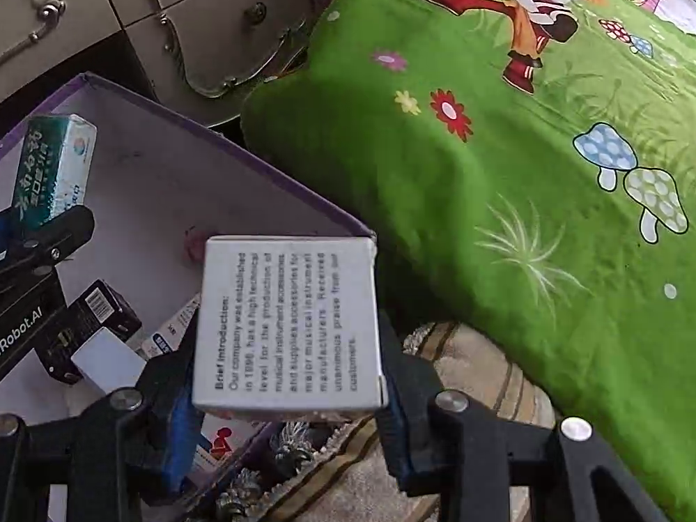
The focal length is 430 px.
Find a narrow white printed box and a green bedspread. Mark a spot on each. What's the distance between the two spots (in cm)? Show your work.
Narrow white printed box: at (285, 341), depth ≈ 9.0 cm
Green bedspread: at (529, 99), depth ≈ 26.0 cm
Offset in the image plane ≈ 19.8 cm
Depth offset = 26.0 - 9.0 = 17.0 cm
Straight-line distance = √(offset in the image plane² + depth offset²) = √(19.8² + 17.0²) = 26.1 cm
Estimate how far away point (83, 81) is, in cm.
33.8
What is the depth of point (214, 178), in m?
0.323
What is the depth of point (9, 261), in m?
0.128
